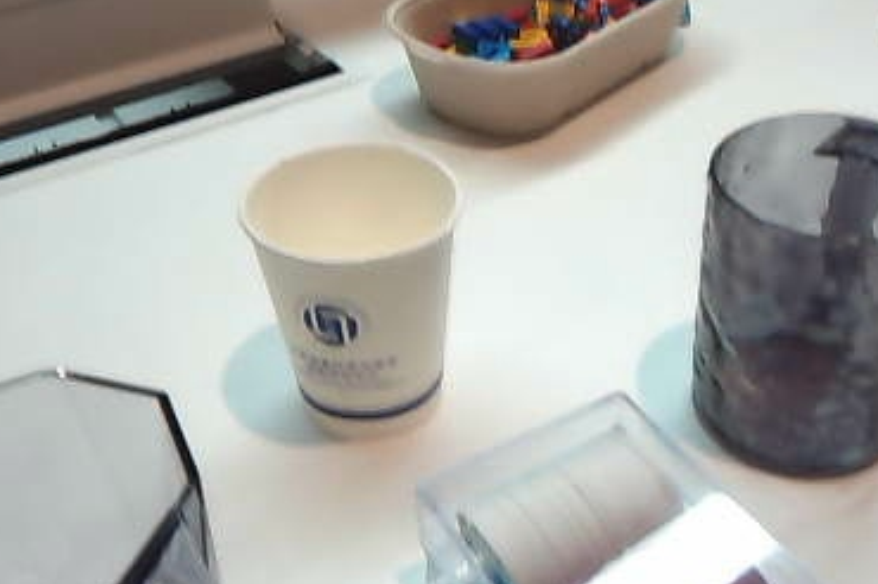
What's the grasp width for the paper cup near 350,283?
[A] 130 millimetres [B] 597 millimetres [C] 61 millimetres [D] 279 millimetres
C
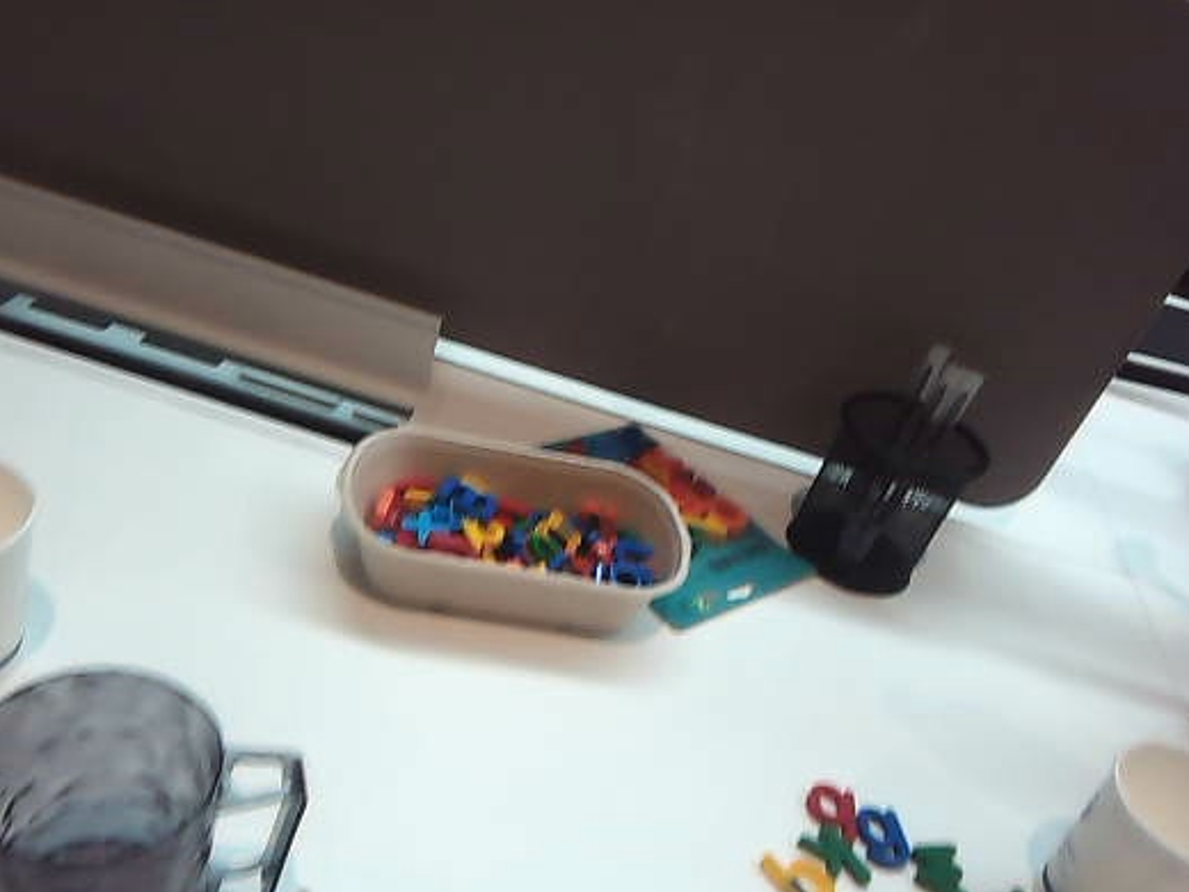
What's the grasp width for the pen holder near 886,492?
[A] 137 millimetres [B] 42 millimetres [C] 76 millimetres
C
